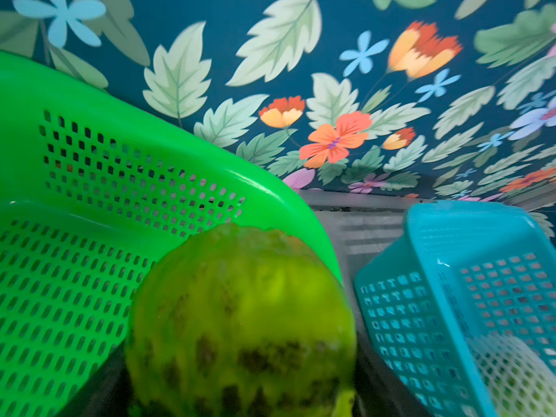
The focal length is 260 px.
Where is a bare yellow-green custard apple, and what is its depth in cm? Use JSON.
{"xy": [221, 306], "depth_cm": 5.7}
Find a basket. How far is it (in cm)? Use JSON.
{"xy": [48, 188], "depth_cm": 18.4}
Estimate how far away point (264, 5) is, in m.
0.145
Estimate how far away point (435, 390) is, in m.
0.200
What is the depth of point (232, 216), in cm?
18.8
